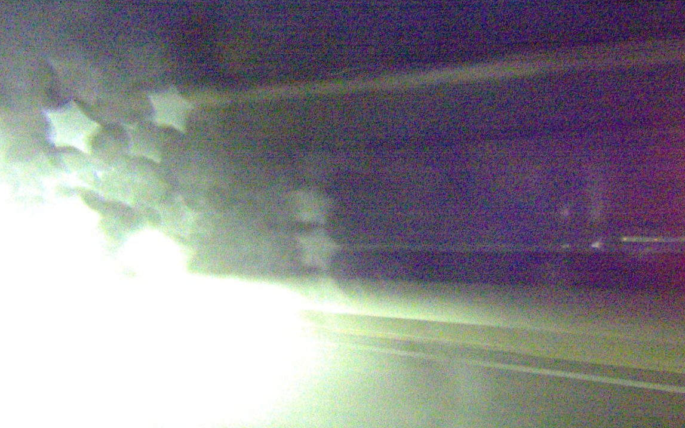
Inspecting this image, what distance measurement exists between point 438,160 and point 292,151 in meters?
7.42

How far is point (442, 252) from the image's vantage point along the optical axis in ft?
38.8

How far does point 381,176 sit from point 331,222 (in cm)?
425

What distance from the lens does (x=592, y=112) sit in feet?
67.9

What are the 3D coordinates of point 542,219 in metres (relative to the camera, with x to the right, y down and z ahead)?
(8.31, 0.24, 24.63)

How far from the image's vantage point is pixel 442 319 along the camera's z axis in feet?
29.5

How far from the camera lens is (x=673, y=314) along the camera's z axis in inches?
275

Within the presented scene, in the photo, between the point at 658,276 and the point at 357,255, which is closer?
the point at 658,276

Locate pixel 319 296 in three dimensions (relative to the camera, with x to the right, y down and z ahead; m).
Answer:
(-0.42, 1.46, 10.73)

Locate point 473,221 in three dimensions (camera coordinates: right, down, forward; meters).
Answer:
(5.89, 0.32, 26.71)

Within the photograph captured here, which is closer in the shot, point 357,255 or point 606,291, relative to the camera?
point 606,291

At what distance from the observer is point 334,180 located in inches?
1269

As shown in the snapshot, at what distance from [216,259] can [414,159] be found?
14991 mm

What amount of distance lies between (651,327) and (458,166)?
67.2 feet

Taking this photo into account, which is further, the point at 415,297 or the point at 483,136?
the point at 483,136

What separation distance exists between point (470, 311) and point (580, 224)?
652 inches

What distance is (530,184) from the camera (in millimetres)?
25007

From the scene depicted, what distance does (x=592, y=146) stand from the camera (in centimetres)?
2328

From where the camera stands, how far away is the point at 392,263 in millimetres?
12221

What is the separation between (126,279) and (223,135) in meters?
10.2

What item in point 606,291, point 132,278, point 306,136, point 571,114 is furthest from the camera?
point 306,136

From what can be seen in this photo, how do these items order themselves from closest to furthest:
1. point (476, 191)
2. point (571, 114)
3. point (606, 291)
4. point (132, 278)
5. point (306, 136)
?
point (606, 291), point (132, 278), point (571, 114), point (306, 136), point (476, 191)

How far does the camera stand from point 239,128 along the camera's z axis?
24150 mm
